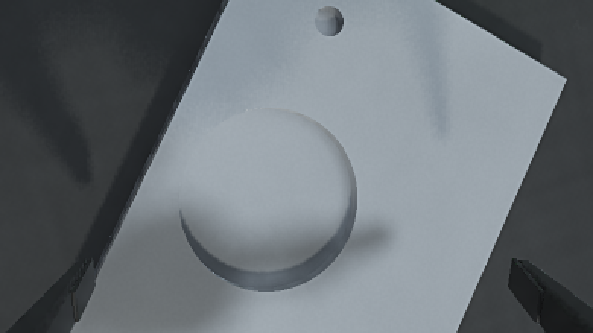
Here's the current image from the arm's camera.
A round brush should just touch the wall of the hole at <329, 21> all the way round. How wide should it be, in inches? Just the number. 0.3
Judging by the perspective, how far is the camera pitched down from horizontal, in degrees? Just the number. 72
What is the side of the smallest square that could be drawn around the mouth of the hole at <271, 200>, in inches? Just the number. 1.8
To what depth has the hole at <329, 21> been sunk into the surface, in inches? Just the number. 0.2
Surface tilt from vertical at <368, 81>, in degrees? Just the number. 90
